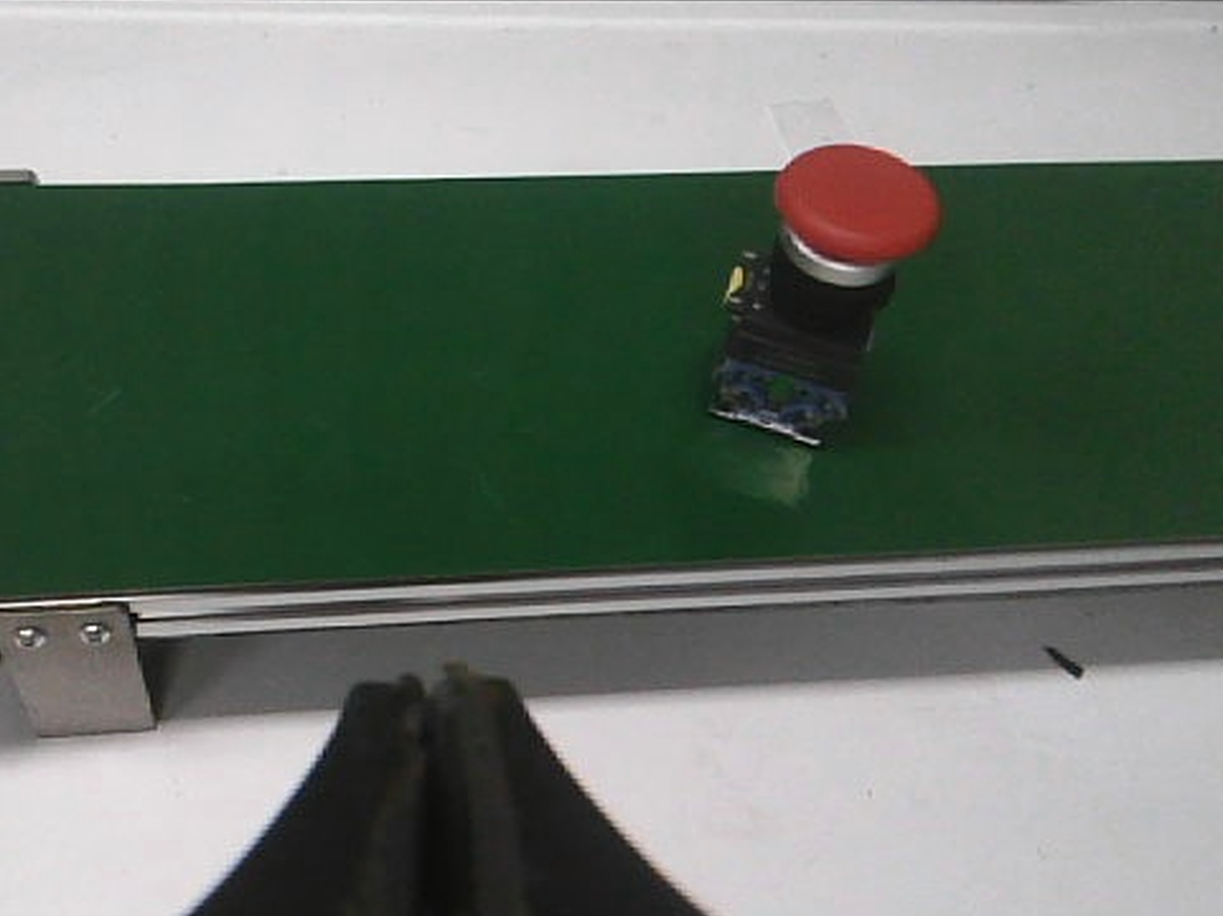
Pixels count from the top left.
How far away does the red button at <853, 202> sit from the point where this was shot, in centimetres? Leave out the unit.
30.7

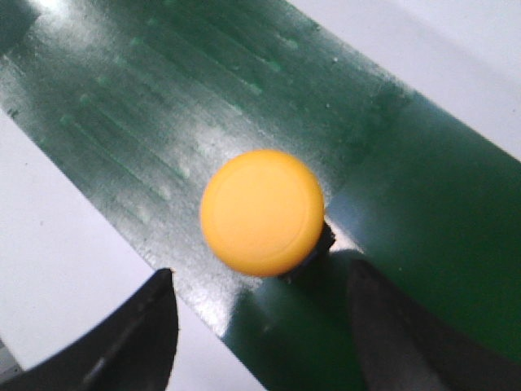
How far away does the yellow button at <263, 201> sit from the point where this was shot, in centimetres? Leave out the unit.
12.5

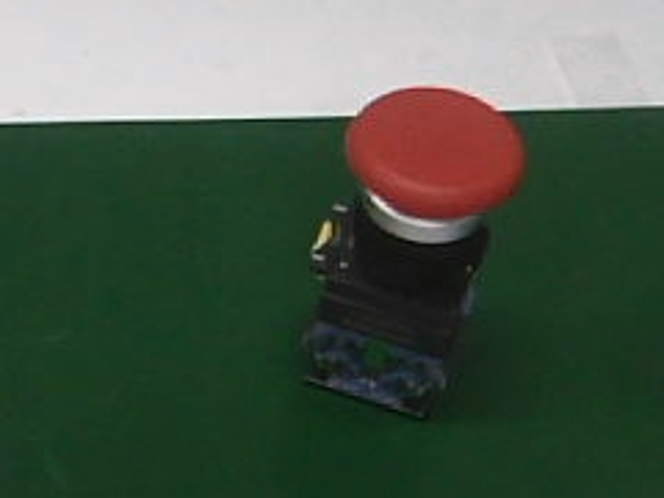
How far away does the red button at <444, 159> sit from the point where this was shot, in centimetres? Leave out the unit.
29.5

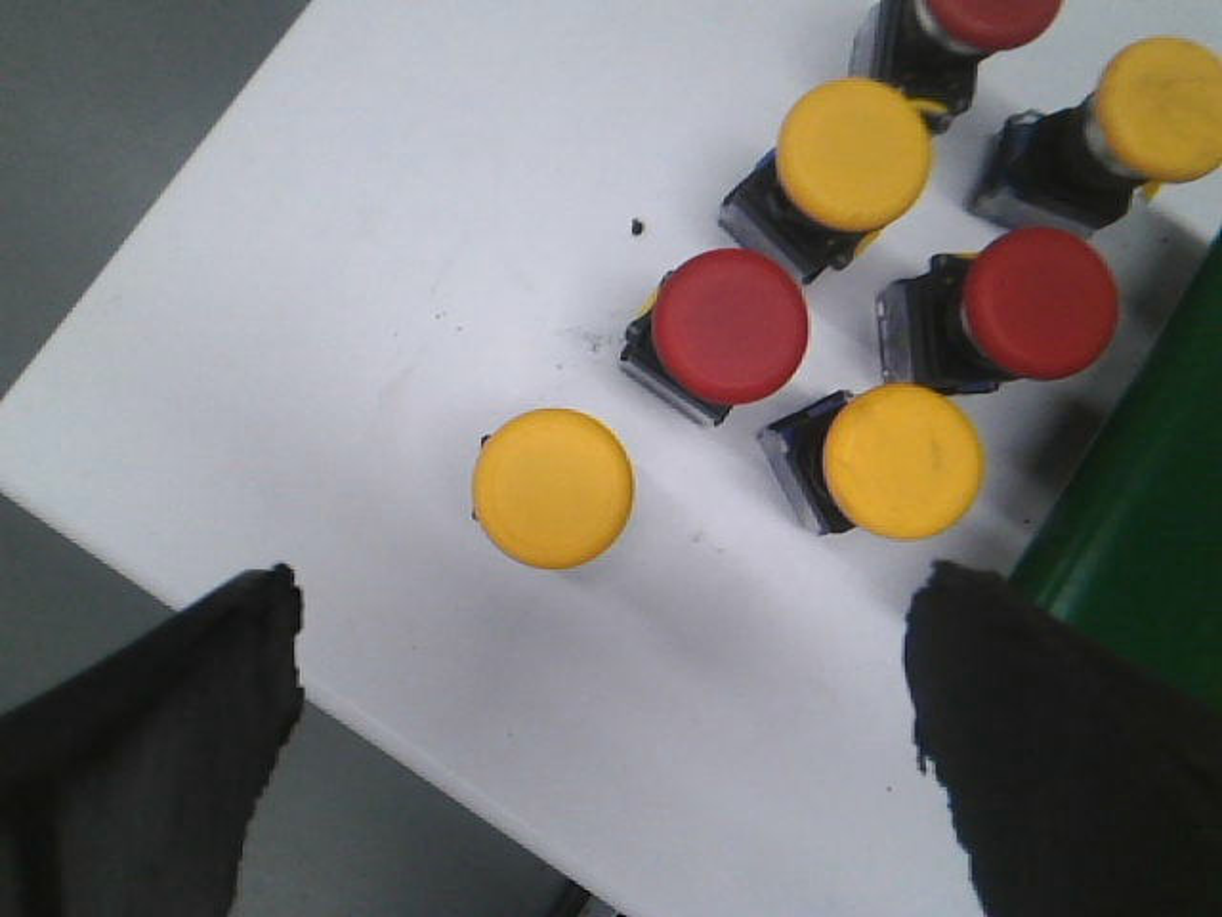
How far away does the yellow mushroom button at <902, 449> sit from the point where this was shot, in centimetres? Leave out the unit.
22.6

